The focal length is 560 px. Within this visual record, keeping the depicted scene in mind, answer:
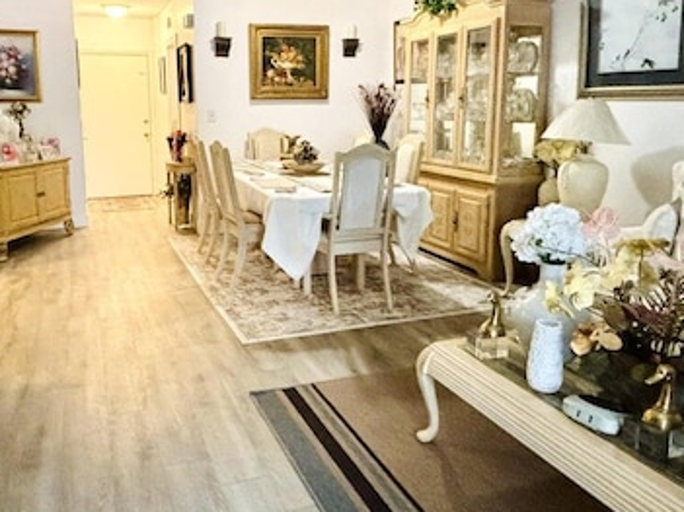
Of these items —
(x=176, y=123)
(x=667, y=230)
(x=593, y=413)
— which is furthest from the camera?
(x=176, y=123)

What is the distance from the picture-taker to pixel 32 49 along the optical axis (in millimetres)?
4893

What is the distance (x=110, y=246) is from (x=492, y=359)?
3884 mm

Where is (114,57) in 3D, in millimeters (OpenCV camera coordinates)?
(-3026, -2635, 6819)

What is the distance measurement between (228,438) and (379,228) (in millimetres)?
1713

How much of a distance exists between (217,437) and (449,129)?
3154 millimetres

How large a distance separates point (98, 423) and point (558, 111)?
3.47 metres

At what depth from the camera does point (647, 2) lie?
3.28m

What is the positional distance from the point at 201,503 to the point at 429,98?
3604 millimetres

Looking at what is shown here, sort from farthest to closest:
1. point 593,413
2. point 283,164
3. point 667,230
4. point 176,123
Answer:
point 176,123 → point 283,164 → point 667,230 → point 593,413

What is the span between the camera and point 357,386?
8.60ft

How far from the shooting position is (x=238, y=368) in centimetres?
271

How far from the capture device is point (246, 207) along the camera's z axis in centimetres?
395

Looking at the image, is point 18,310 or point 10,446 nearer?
point 10,446

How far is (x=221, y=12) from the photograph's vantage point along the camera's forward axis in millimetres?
4825

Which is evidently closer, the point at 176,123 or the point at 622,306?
the point at 622,306

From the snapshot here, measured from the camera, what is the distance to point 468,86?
13.7 ft

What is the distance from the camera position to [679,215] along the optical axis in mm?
2849

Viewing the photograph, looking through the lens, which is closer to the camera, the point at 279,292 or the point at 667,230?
the point at 667,230

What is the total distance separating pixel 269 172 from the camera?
4250mm

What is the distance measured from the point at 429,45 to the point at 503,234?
69.8 inches

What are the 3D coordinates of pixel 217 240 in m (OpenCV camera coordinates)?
(-1.10, -0.15, 4.78)

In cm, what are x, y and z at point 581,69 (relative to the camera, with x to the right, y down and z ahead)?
(153, -123, 374)
